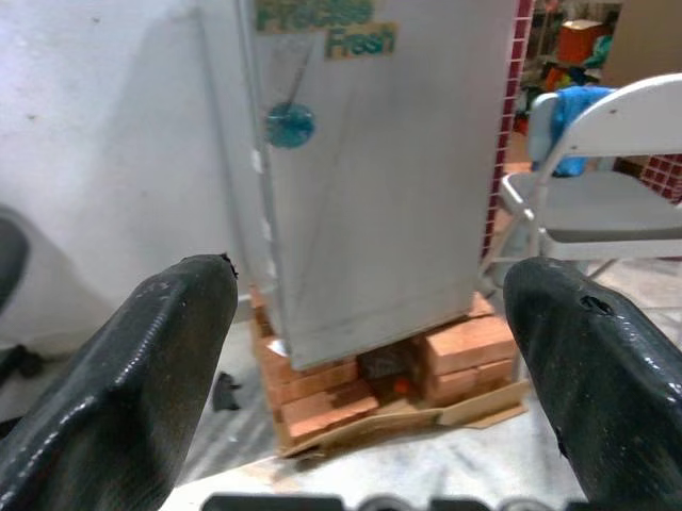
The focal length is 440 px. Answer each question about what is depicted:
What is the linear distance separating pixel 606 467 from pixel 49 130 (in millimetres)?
1128

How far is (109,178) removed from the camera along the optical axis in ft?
3.31

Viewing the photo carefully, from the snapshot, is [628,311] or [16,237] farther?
[16,237]

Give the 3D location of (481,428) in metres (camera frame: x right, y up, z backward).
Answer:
(0.312, -0.397, -0.985)

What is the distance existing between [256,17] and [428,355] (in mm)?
737

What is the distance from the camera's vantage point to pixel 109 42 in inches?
35.21

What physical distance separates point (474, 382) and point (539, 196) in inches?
17.21

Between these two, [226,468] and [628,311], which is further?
[226,468]

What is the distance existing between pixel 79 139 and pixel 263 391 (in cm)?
71.8

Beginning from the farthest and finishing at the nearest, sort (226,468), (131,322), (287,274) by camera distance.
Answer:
(226,468) → (287,274) → (131,322)

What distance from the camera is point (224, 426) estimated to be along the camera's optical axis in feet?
3.31

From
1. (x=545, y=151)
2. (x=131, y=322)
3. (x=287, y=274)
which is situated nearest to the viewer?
(x=131, y=322)

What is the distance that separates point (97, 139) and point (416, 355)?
875 mm

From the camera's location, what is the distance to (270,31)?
54.3 cm

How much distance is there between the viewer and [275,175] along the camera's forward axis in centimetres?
64.7

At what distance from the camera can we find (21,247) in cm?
88.1

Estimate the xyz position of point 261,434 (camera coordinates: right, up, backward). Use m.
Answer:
(-0.186, -0.411, -0.985)

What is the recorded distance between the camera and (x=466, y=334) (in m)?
0.97

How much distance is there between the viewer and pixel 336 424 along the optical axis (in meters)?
0.93

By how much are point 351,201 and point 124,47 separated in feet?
2.00

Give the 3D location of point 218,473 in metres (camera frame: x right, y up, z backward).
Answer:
(-0.262, -0.462, -0.911)

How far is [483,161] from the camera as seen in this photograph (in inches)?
32.02
